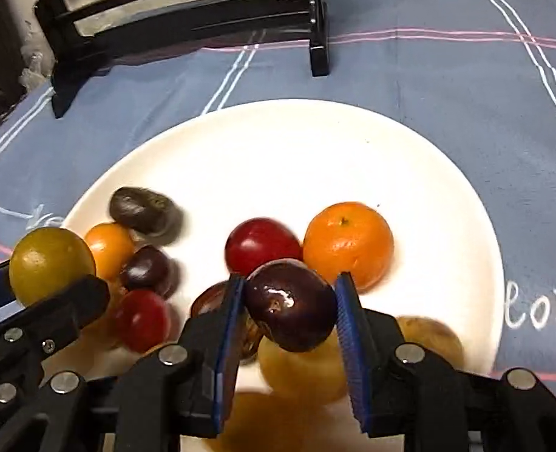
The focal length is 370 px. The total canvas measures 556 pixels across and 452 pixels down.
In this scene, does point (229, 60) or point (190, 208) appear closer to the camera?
point (190, 208)

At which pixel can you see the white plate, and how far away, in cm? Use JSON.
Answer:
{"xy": [298, 139], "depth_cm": 24.3}

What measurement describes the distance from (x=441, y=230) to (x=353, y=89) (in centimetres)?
17.2

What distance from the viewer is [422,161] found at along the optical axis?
0.641 ft

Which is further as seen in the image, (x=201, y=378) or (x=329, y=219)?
(x=329, y=219)

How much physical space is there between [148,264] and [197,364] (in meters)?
0.125

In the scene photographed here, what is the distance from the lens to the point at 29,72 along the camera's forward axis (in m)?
1.025

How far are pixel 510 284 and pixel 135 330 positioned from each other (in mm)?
191

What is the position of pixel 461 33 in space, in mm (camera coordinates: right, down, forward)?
(187, -193, 311)

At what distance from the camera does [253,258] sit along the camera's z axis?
17.2 cm

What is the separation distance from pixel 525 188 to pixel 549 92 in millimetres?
118

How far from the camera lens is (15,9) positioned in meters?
1.068

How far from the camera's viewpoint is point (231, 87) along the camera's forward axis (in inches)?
13.68

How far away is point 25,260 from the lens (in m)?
0.128

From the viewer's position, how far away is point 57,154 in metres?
0.339

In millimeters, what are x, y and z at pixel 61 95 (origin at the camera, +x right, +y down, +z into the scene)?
(-286, -163, 408)

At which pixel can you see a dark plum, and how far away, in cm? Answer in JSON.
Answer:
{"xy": [291, 303], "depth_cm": 10.8}

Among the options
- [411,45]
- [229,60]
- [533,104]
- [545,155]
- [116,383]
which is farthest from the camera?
[229,60]

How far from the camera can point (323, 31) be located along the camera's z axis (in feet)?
1.102
